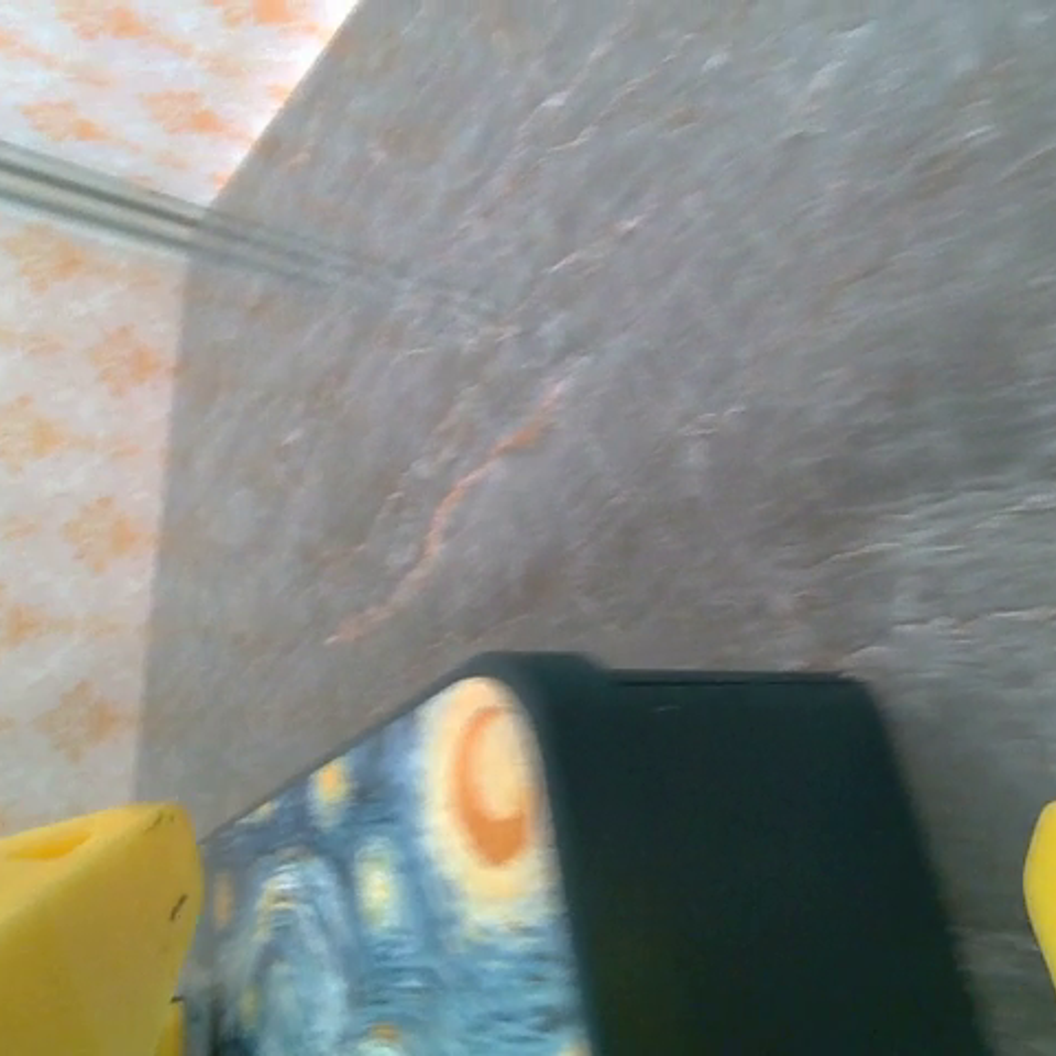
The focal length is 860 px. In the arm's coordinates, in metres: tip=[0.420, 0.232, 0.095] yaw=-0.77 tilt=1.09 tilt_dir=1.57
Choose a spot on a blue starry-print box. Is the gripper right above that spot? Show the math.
Blue starry-print box: pixel (573, 856)
Going straight down, the gripper lands at: (981, 806)
Error right in the picture: about -0.009 m
Error up in the picture: about -0.003 m
Picture right, in the arm's axes = (cos(yaw), sin(yaw)) = (cos(-0.77), sin(-0.77)) = (0.718, -0.696)
Picture up, in the arm's axes = (-sin(yaw), cos(yaw)) = (0.696, 0.718)
Move = error right * picture right + error up * picture up = -0.009 * (0.718, -0.696) + (-0.003) * (0.696, 0.718) = (-0.009, 0.004) m
Target = tip + move = (0.420, 0.232) + (-0.009, 0.004) = (0.411, 0.236) m
Distance to move = sqrt((-0.009)^2 + 0.004^2) = 0.010 m
Lined up (within 0.02 m)? 0.010 < 0.02, so yes
